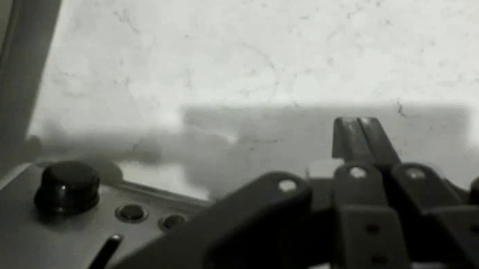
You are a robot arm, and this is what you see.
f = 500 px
For a two-finger grasp, how wide is the black dial at x=67, y=186? about 29 mm
depth of the black dial at x=67, y=186 about 237 mm
